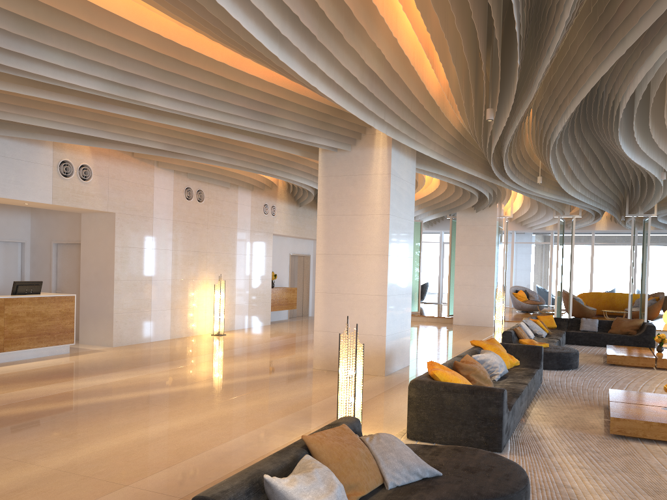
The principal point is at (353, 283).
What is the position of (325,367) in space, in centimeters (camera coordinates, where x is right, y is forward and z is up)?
(-45, 934, -136)

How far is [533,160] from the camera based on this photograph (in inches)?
453

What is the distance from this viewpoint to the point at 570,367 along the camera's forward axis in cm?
991

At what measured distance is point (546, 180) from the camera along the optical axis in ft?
43.1

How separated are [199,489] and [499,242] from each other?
1539 centimetres

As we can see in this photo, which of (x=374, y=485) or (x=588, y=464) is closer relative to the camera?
(x=374, y=485)

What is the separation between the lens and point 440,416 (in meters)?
5.39

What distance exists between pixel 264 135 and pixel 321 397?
4122 mm

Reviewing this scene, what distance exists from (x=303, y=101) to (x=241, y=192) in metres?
7.45

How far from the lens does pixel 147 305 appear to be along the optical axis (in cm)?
1198

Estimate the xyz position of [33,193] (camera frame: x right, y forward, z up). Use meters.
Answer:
(-5.27, 9.51, 1.48)

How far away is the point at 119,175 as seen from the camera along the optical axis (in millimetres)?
11166

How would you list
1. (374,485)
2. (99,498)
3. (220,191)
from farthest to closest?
(220,191), (99,498), (374,485)

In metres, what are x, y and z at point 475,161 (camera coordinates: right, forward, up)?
(2.28, 10.83, 2.29)

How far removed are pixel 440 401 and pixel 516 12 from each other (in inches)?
131

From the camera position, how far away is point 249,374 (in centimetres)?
881

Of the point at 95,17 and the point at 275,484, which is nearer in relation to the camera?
the point at 275,484

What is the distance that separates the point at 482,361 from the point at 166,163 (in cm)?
825

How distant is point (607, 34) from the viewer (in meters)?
4.94

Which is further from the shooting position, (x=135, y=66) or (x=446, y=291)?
(x=446, y=291)

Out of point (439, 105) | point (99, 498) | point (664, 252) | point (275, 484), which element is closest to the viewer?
point (275, 484)

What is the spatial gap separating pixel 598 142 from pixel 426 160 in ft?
11.3

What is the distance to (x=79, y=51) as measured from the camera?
569cm
